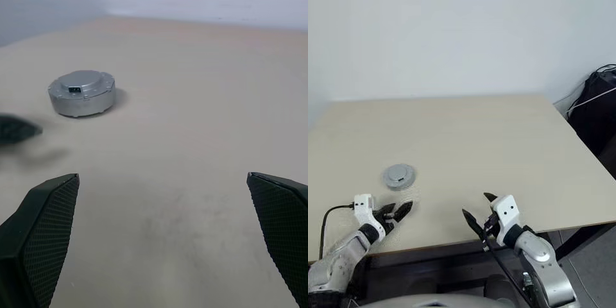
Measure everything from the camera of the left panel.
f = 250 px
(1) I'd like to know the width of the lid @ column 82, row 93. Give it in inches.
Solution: Roughly 3.3 inches.
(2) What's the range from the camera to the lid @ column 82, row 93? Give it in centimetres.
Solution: Roughly 30.9 centimetres.
